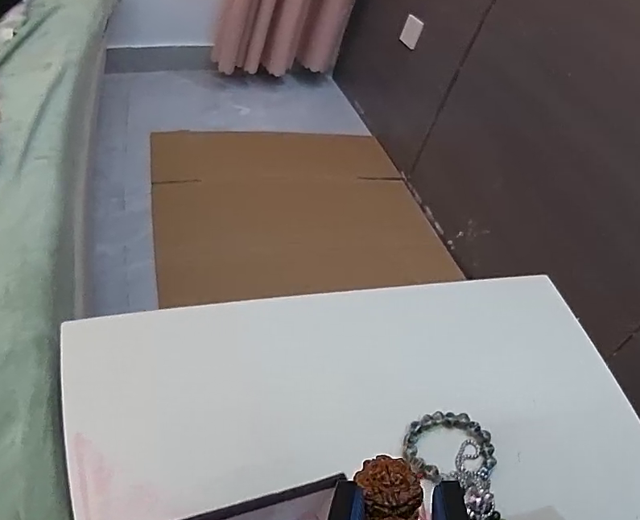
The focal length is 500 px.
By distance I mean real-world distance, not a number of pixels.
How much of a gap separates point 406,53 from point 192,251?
82.9 centimetres

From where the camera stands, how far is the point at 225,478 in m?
0.263

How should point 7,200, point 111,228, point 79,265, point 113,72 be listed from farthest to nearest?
1. point 113,72
2. point 111,228
3. point 79,265
4. point 7,200

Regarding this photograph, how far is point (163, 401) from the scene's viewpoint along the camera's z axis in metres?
0.289

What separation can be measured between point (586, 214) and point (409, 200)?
0.573 metres

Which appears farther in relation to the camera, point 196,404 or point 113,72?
point 113,72

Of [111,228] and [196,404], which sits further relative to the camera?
[111,228]

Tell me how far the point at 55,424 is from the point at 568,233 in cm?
86.5

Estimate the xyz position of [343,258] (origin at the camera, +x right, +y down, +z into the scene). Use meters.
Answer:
(0.051, -0.003, 1.099)

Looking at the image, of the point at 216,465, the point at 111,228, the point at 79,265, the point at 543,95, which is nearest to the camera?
the point at 216,465

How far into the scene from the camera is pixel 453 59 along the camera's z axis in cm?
114.9

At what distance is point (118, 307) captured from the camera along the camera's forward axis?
2.898ft

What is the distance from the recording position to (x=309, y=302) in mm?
375

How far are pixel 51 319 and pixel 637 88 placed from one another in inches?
34.29

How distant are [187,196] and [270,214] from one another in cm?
20.6

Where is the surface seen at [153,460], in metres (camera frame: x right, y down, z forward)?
(-0.100, 0.110, 0.261)

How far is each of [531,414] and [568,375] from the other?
6.7 centimetres

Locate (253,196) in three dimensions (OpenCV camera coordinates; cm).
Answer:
(-16.3, -15.8, 119.4)

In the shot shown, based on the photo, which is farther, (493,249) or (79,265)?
(493,249)

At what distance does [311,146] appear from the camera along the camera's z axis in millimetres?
1414

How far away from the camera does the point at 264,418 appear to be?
0.297 meters

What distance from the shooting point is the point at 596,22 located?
74.7 centimetres

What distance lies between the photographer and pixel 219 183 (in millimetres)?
1200
